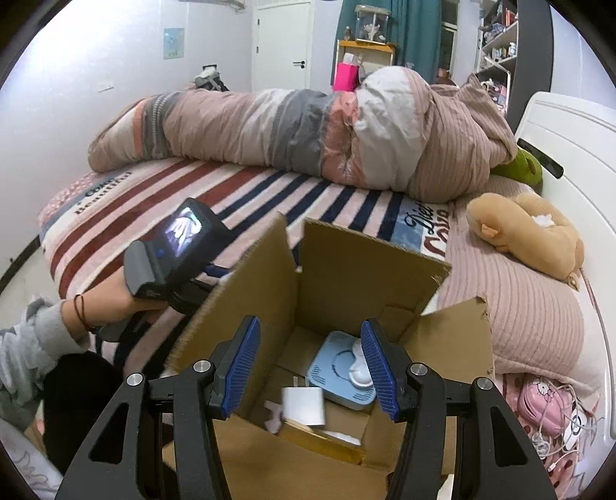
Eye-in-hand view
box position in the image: (347, 277)
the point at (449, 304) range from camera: 31 centimetres
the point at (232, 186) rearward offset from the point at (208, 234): 39 centimetres
